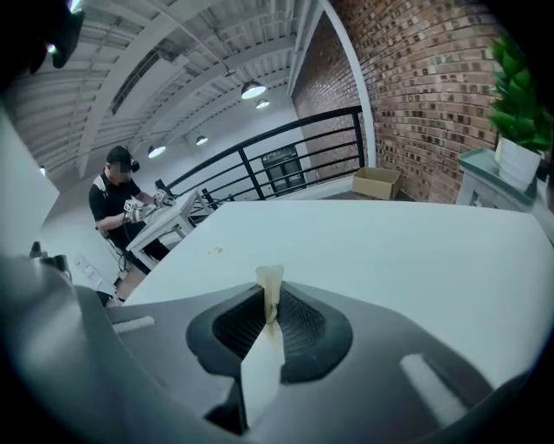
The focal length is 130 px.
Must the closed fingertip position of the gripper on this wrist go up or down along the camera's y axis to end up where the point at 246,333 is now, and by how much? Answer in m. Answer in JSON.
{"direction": "down", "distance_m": 0.027}

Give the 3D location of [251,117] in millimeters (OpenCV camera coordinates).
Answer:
(-958, -4163, 4669)

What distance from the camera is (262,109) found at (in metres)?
4.527

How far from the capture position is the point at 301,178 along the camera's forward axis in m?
6.432

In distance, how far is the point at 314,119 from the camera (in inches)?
45.42

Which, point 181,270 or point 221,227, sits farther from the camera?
point 221,227

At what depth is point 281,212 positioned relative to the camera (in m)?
0.263

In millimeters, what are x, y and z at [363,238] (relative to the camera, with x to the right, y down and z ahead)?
(111, 28, 144)

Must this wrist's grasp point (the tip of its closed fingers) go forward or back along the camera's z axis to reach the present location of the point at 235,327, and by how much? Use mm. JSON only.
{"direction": "back", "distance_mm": 42}

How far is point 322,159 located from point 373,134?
287.8 centimetres

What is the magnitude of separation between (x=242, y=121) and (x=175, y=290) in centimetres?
626.0

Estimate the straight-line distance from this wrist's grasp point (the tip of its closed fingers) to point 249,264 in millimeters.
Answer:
83

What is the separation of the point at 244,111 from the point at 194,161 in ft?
10.711

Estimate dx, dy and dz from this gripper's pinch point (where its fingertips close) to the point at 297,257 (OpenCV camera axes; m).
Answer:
(0.037, -0.001, 0.057)

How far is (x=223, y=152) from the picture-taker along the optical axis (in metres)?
1.402

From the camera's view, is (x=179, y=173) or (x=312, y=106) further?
(x=179, y=173)

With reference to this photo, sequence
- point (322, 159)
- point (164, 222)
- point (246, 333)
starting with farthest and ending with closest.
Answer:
1. point (322, 159)
2. point (164, 222)
3. point (246, 333)

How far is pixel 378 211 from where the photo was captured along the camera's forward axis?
16.6 cm

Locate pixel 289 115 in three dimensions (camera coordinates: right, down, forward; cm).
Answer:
(64.7, -430.2, 473.7)

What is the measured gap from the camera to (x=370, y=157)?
118.0 centimetres

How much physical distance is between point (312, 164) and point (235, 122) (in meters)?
3.799

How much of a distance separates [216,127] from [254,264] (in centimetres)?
652.4

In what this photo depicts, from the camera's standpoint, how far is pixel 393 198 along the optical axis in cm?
92.5

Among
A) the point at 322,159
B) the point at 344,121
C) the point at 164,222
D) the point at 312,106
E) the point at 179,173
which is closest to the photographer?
the point at 164,222

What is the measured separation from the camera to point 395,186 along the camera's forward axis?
2.834 ft

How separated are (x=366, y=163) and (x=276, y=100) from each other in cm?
516.9

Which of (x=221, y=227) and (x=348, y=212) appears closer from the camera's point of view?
(x=348, y=212)
